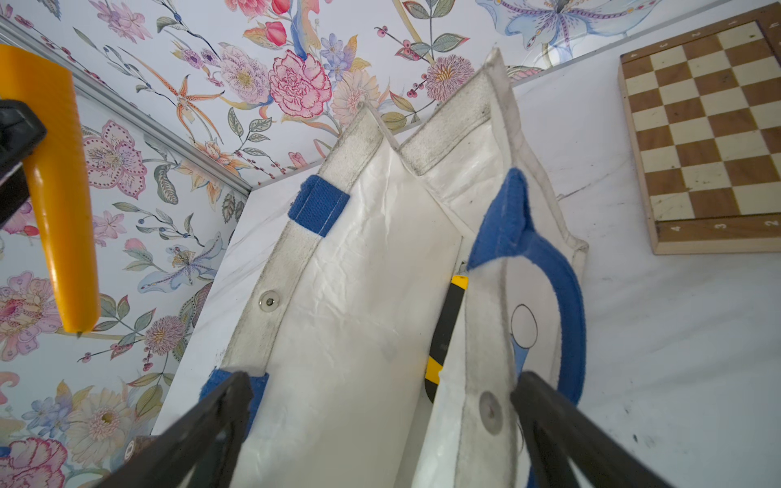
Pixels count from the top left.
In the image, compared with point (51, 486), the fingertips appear higher.
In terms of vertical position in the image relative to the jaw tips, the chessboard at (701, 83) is further up.
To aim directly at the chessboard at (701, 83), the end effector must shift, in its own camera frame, up.
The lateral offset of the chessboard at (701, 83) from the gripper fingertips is 12.8 in to the right.
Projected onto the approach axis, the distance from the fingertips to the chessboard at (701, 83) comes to 10.0 in.
